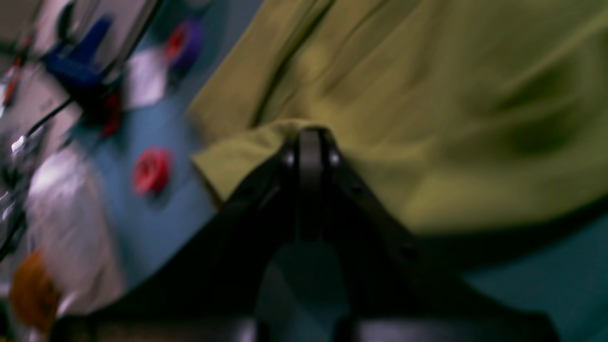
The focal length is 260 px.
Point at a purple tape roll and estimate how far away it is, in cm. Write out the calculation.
Location: (184, 44)
Edge pixels: (174, 71), (194, 19)
Span in pixels = √((194 - 174)² + (71 - 19)²) = 56 px
Real span ≈ 6.4 cm
Depth = focal length × real span / span in pixels = 260 × 6.4 / 56 = 29.7 cm
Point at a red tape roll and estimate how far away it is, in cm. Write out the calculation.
Location: (150, 170)
Edge pixels: (151, 147), (151, 191)
Span in pixels = 191 - 147 = 44 px
Real span ≈ 4.9 cm
Depth = focal length × real span / span in pixels = 260 × 4.9 / 44 = 29.0 cm
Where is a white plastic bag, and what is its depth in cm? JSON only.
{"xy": [68, 228], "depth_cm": 26.8}
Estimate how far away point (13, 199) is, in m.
0.505
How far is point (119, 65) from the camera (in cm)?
39.0
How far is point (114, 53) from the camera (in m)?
0.388
